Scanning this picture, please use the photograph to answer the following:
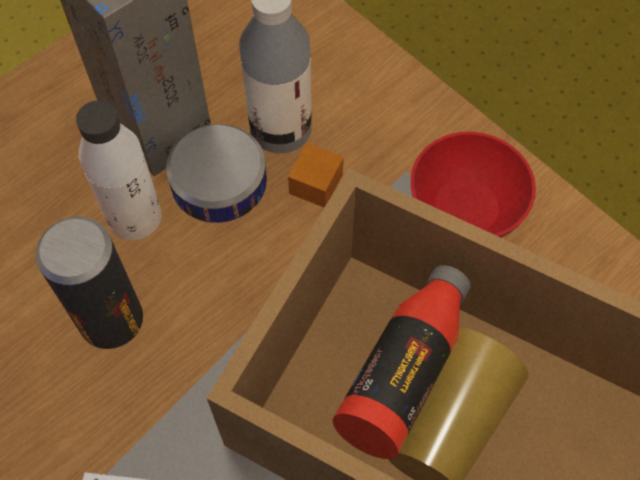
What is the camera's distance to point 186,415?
2.336 feet

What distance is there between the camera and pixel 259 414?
1.934 ft

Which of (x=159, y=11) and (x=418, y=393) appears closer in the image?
(x=418, y=393)

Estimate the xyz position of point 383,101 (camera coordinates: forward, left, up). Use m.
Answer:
(0.852, -0.059, 0.129)

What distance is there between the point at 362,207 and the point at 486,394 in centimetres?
16.5

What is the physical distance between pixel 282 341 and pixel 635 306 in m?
0.250

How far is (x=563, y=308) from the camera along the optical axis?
2.169 feet

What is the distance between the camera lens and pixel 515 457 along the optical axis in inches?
27.29

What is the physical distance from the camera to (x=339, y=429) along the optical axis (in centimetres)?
61.0

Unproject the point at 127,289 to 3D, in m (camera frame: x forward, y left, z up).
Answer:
(0.688, 0.145, -0.037)

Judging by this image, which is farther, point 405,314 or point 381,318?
point 381,318

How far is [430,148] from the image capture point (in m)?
0.777

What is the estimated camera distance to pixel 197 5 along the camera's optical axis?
0.906 metres

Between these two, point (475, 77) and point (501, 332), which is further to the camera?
point (475, 77)

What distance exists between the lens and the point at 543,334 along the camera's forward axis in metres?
0.711

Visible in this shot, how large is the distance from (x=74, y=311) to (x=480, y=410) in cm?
30.2

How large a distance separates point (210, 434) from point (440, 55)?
145.5 cm
